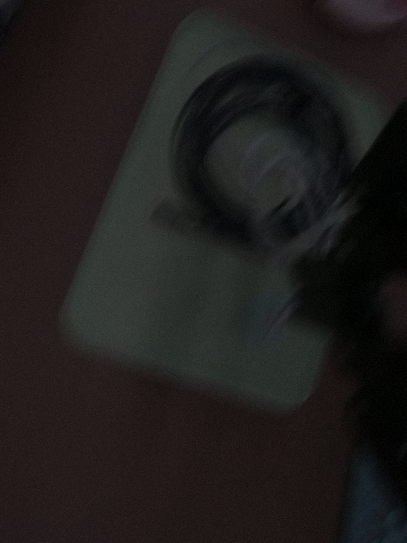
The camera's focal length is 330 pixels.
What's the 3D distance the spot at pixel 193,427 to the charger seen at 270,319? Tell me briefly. Close to 13.6 cm.
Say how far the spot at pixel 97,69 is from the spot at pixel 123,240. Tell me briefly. Roughly 18.6 cm in a straight line.
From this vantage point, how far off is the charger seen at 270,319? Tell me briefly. It's 35.5 cm away.
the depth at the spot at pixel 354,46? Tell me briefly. About 40.6 cm.
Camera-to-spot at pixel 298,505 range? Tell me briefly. That's 34.4 cm.
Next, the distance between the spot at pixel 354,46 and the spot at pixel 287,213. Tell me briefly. Around 24.1 cm, point to point.
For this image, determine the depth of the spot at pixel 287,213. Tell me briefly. About 36.1 cm.
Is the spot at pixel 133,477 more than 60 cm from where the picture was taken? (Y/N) N.
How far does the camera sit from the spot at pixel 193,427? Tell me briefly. Close to 33.2 cm.
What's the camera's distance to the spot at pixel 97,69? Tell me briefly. 34.6 cm from the camera.
